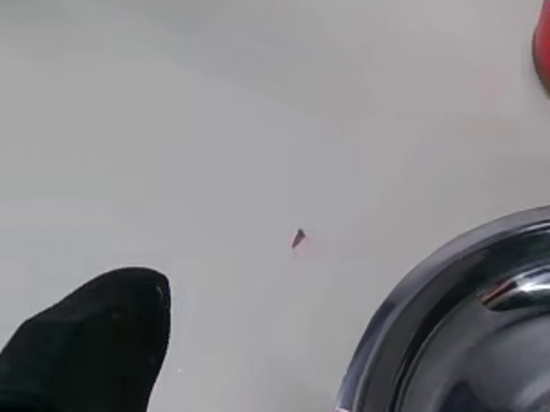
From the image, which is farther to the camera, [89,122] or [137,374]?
[89,122]

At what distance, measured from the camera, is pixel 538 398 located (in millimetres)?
197

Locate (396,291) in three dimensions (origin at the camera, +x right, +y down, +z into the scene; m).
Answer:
(0.033, 0.023, 0.192)

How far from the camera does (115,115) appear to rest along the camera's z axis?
0.267m

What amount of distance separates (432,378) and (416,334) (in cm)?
1.5

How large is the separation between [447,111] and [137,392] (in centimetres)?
19.4

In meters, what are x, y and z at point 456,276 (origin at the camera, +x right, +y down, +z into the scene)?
(0.051, 0.020, 0.195)

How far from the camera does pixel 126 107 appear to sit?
26.9 cm

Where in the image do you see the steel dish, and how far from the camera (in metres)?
[438,342], 0.195 metres

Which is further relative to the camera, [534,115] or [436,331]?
[534,115]

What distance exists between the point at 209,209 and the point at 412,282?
0.269ft

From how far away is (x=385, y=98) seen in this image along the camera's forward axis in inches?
10.32

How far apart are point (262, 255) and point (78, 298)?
0.148m

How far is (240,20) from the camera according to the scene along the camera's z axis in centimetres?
28.8

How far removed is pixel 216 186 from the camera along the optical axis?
0.819 feet

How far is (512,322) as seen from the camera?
0.670 ft

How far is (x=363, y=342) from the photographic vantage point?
185 mm

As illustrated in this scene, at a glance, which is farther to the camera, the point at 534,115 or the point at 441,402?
the point at 534,115
